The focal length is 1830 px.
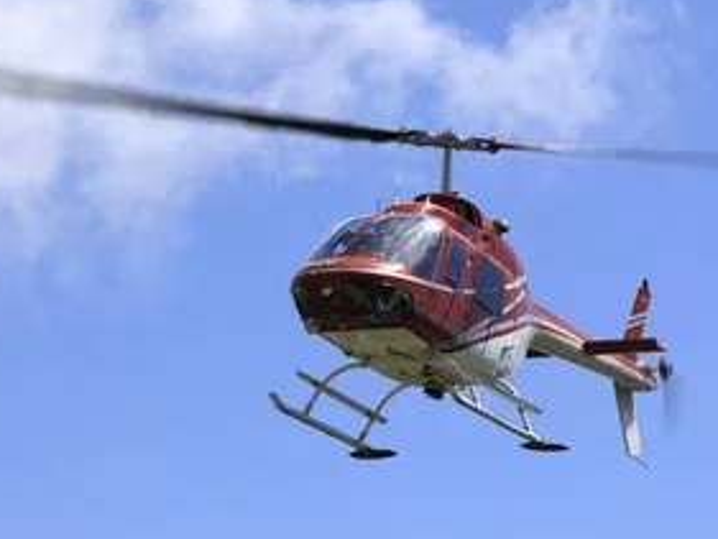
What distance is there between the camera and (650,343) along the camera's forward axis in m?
33.3

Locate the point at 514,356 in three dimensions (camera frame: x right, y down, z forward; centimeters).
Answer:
(272, 151, 3192)

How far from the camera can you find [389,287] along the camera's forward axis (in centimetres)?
2777

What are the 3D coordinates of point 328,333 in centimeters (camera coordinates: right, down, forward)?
(-47, 99, 2841)

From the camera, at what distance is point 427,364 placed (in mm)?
29607

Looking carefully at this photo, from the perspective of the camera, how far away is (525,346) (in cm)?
3253

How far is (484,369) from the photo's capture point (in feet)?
100

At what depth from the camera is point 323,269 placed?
27971 millimetres

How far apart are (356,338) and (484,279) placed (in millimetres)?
3000

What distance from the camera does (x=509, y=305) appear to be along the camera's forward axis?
103ft

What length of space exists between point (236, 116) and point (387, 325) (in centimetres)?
462

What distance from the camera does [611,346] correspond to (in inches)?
1362

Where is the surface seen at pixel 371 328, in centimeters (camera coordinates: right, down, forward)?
(20, 90, 2803)

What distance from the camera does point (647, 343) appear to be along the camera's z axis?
3345cm
